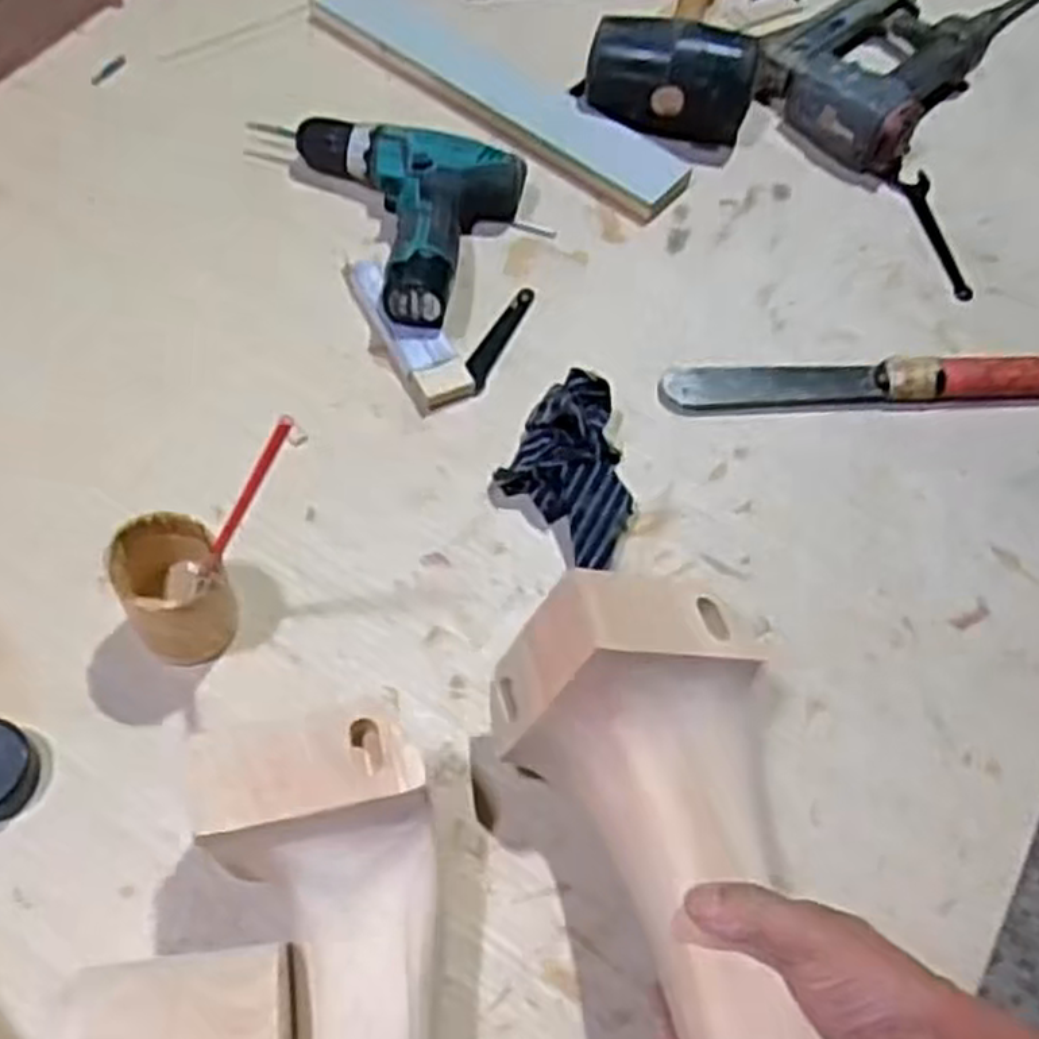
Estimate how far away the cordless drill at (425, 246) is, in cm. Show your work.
Opposite edges: (252, 126), (519, 225)
Physical span: about 21.7 cm
Span in pixels = sqrt((519 - 252)^2 + (225 - 126)^2) = 285 px
Focal length: about 1030 px
Depth = focal length * physical span / span in pixels = 1030 * 21.7 / 285 = 78.4 cm
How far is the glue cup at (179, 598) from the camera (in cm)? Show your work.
Opposite edges: (143, 514), (201, 664)
Physical span: about 9.7 cm
Span in pixels = sqrt((201 - 143)^2 + (664 - 514)^2) = 161 px
Depth = focal length * physical span / span in pixels = 1030 * 9.7 / 161 = 62.1 cm
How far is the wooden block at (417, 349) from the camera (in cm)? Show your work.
Opposite edges: (363, 258), (454, 402)
Physical span: about 12.9 cm
Span in pixels = sqrt((454 - 363)^2 + (402 - 258)^2) = 170 px
Depth = focal length * physical span / span in pixels = 1030 * 12.9 / 170 = 78.2 cm
